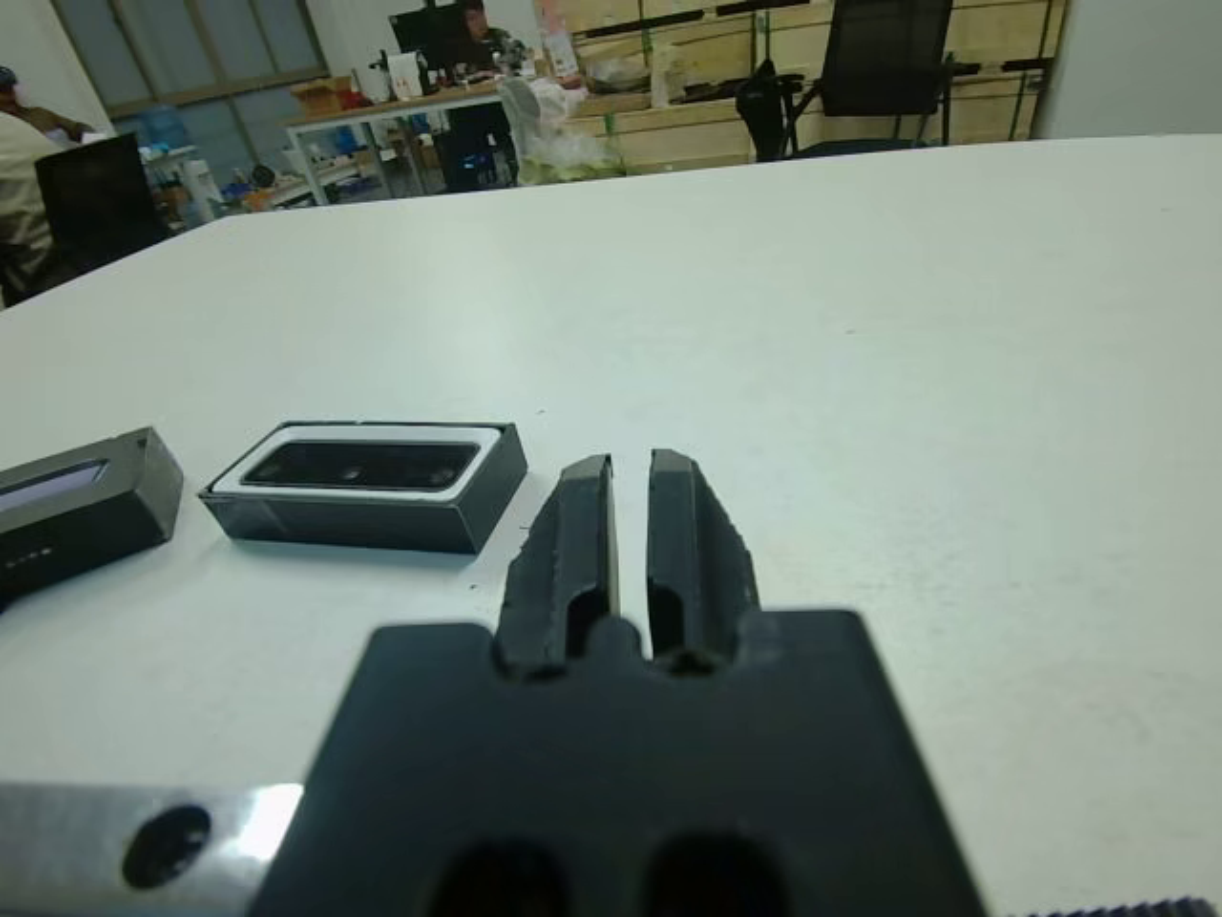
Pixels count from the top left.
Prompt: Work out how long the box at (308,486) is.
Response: 107 mm

